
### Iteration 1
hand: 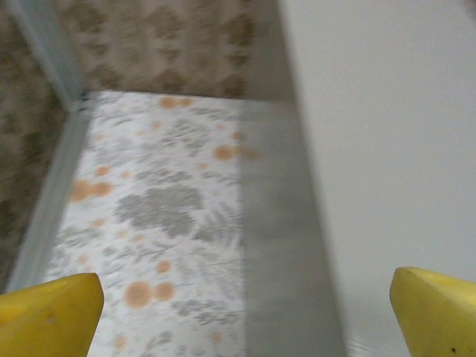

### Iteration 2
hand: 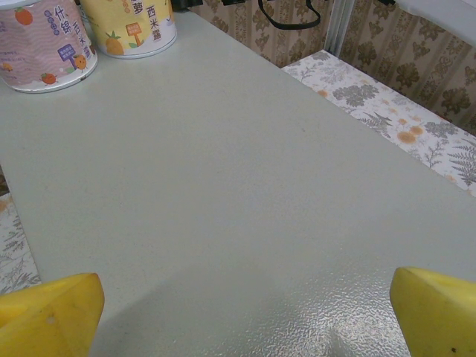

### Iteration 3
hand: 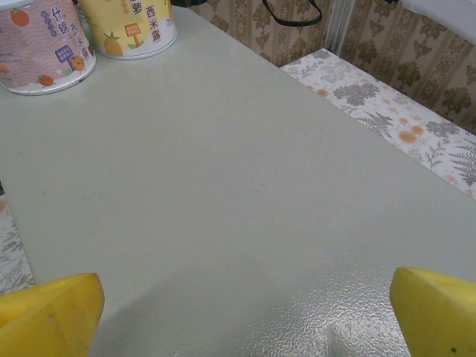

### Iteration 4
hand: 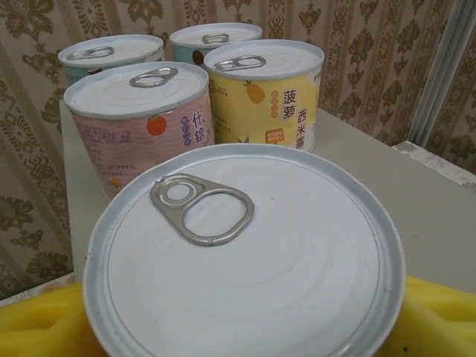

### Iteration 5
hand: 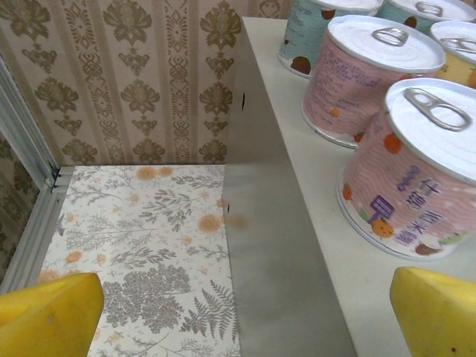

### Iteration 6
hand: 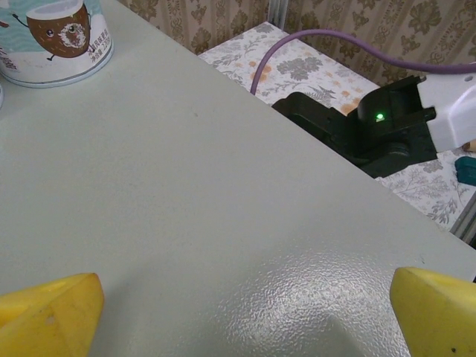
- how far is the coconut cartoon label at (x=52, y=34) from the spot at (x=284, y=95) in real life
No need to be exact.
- 60 cm.
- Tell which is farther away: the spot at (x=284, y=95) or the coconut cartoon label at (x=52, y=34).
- The spot at (x=284, y=95).
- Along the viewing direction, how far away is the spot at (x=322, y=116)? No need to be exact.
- 30 cm.
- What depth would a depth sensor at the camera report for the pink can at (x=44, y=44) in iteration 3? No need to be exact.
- 20 cm.
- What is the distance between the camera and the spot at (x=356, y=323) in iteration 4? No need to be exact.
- 6 cm.
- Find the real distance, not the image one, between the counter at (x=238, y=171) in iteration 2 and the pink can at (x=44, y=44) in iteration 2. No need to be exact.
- 17 cm.
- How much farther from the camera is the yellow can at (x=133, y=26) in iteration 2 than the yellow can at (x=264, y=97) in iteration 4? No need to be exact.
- 7 cm.
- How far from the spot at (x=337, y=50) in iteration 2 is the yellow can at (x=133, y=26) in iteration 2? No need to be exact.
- 86 cm.
